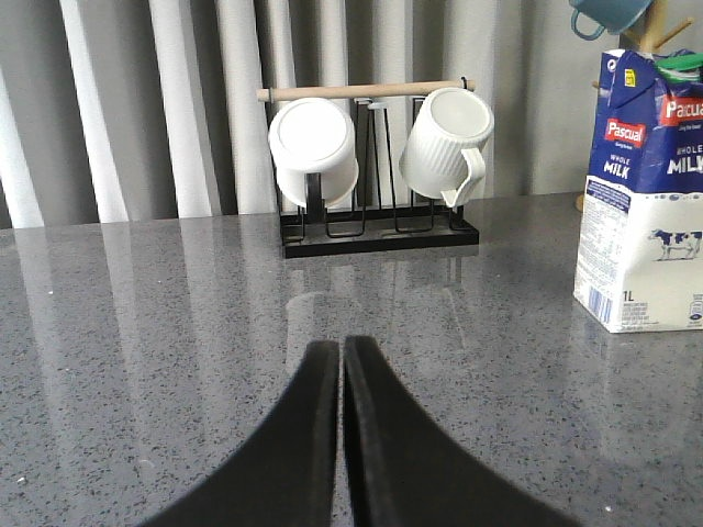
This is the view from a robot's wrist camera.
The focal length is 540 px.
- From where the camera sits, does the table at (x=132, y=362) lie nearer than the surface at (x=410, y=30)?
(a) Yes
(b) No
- a
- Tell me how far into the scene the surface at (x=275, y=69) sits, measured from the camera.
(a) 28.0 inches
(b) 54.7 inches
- a
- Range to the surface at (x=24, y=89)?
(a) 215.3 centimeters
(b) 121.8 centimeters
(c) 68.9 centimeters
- c
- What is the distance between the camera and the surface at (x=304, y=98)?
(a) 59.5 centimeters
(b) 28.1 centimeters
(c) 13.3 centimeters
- a
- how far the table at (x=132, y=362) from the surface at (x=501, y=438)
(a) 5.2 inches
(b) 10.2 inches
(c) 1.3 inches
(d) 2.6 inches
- b
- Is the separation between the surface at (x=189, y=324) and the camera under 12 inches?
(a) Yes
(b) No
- b
